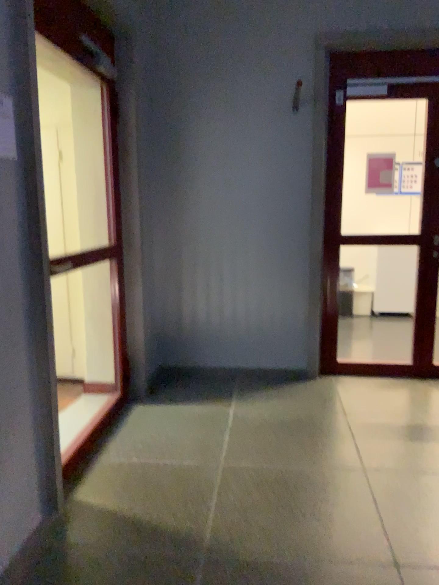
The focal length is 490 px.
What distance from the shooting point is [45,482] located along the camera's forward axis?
204 centimetres

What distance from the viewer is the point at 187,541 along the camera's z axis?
1.93 meters

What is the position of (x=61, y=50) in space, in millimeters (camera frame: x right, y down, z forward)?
(-749, -1127, 2340)

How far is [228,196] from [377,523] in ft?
7.84

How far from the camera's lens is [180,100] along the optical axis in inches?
141

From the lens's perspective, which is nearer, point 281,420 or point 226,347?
point 281,420

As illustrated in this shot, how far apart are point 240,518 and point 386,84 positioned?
3.01m

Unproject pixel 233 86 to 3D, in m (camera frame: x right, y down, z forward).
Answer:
(0.11, -1.43, 3.52)

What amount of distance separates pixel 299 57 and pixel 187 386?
248 centimetres

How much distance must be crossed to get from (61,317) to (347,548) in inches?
98.9

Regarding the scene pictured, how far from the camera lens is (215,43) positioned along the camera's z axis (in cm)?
349

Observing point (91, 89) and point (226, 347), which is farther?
point (226, 347)

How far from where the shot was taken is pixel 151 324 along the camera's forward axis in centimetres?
391

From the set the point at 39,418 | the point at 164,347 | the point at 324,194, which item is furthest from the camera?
the point at 164,347

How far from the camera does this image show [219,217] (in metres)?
3.69

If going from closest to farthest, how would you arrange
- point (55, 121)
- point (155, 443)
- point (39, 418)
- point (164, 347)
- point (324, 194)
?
point (39, 418)
point (155, 443)
point (55, 121)
point (324, 194)
point (164, 347)

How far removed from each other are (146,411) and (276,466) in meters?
1.01

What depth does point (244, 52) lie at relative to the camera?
11.4 ft

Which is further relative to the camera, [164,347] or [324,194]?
[164,347]

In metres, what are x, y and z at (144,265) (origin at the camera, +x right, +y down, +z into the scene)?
(-0.58, -0.16, 3.81)

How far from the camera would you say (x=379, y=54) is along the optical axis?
3.44m

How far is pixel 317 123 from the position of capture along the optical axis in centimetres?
353

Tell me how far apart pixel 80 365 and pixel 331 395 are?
5.96 ft
